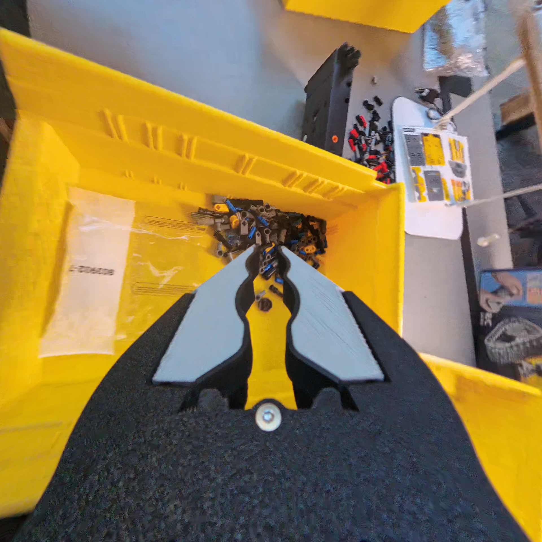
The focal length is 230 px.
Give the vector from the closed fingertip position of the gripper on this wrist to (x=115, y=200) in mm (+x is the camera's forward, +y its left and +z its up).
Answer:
(43, 133, 47)

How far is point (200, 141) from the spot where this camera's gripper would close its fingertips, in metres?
0.099

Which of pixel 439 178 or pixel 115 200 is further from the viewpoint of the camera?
pixel 439 178

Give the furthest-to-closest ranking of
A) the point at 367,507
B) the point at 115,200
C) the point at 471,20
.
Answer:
the point at 471,20 → the point at 115,200 → the point at 367,507

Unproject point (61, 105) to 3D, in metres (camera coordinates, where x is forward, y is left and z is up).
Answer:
(0.141, 0.130, 0.102)

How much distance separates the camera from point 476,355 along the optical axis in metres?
0.414

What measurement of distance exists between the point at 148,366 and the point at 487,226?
0.625 metres

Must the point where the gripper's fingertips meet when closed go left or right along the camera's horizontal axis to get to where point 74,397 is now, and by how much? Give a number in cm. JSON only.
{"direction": "left", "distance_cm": 14.3}

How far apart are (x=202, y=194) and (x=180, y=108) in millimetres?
99

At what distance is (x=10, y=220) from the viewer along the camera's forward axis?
141 mm

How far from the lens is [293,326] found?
0.080m

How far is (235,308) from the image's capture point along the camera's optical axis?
0.087 meters

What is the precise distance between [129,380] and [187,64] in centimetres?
31.2

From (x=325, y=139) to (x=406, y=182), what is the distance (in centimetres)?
20.3

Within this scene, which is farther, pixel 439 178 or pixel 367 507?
pixel 439 178

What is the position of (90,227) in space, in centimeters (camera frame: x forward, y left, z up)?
(18.6, 14.7, 3.6)

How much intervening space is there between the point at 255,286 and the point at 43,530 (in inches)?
8.48

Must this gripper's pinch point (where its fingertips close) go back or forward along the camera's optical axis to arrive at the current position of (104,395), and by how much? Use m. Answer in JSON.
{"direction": "back", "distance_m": 0.093}

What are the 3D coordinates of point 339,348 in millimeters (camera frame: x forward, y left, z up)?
(72, -22, -25)

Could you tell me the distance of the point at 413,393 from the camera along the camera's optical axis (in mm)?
60

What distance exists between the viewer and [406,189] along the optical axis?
36.2cm

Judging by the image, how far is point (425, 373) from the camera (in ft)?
0.213

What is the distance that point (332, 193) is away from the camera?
0.224 metres

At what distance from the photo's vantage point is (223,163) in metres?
0.194

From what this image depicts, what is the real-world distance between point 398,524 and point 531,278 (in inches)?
20.50

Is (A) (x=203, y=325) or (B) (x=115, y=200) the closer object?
(A) (x=203, y=325)

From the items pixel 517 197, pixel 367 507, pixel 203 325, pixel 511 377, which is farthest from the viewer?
pixel 517 197
